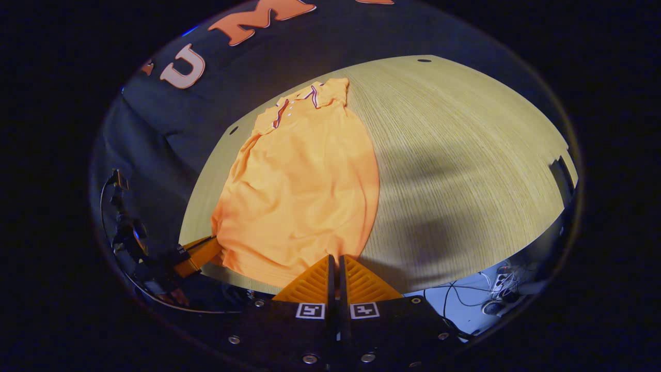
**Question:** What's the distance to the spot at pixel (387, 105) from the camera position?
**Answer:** 9.5 inches

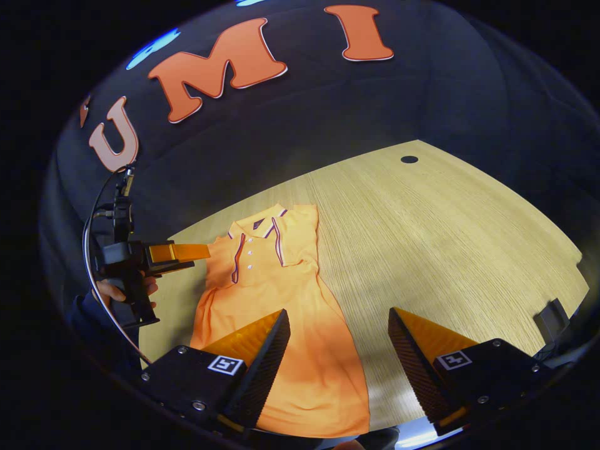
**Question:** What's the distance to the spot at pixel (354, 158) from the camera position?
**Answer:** 24.3 inches

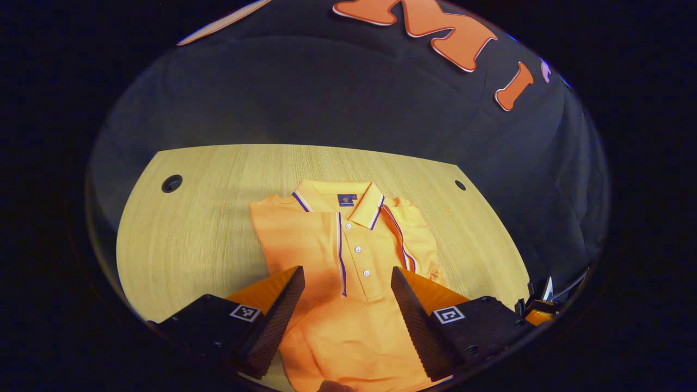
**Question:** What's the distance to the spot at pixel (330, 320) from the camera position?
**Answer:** 6.9 inches

